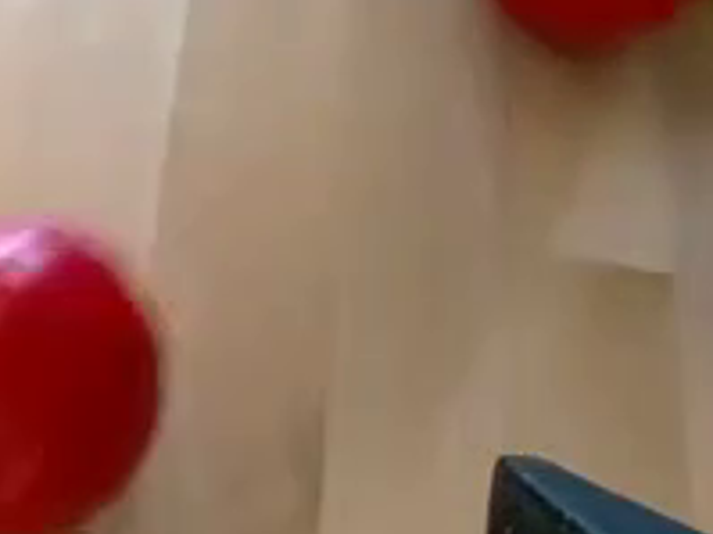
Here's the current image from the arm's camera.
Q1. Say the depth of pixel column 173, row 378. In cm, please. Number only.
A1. 27.4

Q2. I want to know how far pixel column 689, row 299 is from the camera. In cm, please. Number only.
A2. 32.8

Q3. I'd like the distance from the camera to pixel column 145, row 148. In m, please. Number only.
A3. 0.304

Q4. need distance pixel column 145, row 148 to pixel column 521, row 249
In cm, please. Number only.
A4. 10.2

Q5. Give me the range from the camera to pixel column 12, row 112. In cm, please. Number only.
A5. 29.8

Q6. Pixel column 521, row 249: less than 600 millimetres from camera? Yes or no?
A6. yes

